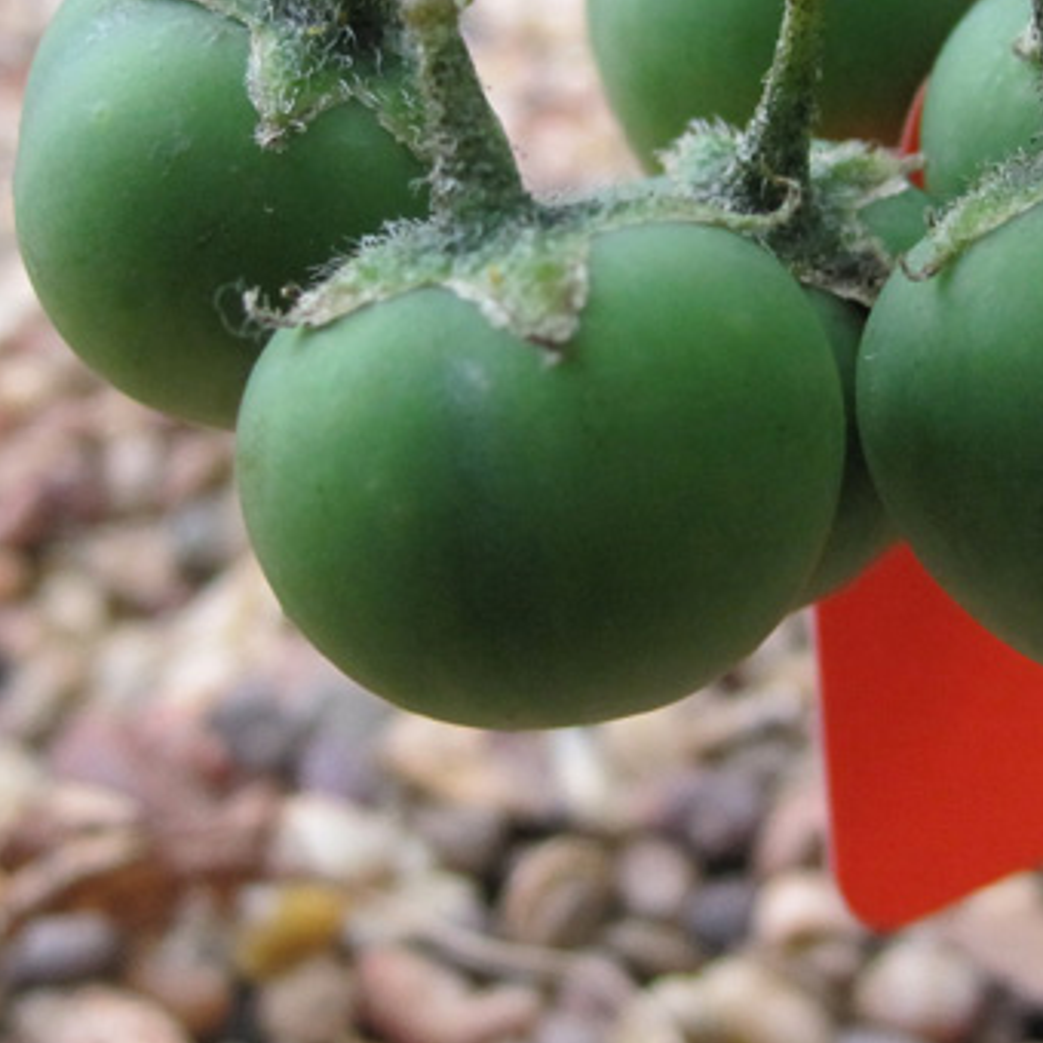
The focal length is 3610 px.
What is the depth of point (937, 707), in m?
0.131
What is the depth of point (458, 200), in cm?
10.6
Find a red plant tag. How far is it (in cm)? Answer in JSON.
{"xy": [983, 750], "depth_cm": 13.2}
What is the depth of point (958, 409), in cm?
10.5
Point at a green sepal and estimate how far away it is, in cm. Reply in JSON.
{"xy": [504, 259], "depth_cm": 10.5}
